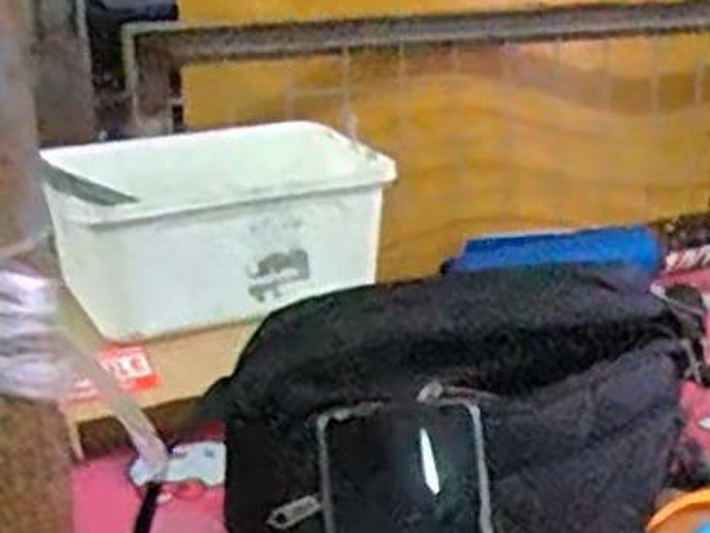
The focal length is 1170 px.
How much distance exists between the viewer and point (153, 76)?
3.334ft

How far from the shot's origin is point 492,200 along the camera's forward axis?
1256 mm

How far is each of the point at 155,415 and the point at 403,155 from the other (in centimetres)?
52.1

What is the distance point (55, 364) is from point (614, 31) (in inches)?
35.93

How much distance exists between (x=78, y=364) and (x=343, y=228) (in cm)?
40.7

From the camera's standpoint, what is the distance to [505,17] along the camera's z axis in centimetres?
117.4

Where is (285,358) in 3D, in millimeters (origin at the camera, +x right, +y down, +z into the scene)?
(-34, 45, 569)

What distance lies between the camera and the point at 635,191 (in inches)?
51.83

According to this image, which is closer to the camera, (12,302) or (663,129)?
(12,302)

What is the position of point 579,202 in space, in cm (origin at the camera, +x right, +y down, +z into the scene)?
(24.9, -7.1, 129.4)

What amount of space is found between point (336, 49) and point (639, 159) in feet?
1.29

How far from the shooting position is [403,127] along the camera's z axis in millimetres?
1173

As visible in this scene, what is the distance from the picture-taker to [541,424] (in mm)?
601

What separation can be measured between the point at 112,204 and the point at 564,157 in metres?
0.63

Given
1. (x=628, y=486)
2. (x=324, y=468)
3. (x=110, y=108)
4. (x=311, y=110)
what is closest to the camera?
(x=324, y=468)

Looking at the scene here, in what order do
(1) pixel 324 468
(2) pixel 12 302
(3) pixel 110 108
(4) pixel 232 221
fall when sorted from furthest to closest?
1. (3) pixel 110 108
2. (4) pixel 232 221
3. (1) pixel 324 468
4. (2) pixel 12 302

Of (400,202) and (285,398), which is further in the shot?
(400,202)

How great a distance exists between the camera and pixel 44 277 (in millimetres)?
421

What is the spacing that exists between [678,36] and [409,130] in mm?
320

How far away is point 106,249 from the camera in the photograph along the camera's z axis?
2.528 feet

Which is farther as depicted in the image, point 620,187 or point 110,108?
point 620,187

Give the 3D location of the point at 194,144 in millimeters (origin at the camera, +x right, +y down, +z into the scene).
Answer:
(-122, -94, 903)

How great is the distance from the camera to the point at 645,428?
0.64 meters
